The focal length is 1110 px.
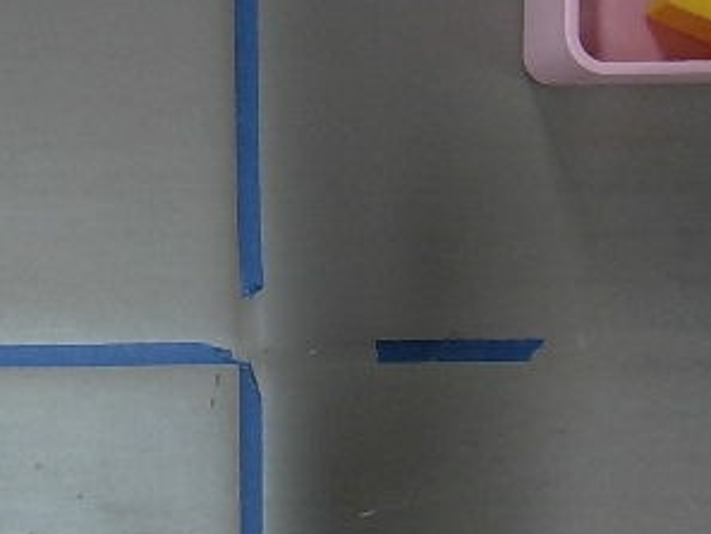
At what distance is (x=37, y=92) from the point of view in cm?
47.9

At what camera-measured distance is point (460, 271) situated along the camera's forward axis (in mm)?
497

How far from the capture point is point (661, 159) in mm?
502

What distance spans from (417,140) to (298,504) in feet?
0.560

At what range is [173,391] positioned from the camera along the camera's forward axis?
490mm

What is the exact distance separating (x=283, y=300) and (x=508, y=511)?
0.460ft

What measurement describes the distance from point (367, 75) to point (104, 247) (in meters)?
0.137

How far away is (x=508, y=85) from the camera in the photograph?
0.495 metres

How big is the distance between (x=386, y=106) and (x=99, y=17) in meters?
0.130

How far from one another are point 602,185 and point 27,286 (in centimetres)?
25.7

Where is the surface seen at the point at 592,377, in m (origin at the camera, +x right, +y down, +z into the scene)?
(0.105, 0.050, 0.504)

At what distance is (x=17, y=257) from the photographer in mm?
481

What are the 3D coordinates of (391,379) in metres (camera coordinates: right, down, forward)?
(0.016, 0.051, 0.497)

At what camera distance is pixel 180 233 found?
0.487m

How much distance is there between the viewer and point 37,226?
0.481 metres

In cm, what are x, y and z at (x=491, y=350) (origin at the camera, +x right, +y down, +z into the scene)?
(6.0, 3.8, 49.9)

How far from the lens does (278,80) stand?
1.597 feet

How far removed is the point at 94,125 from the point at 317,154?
9.8cm
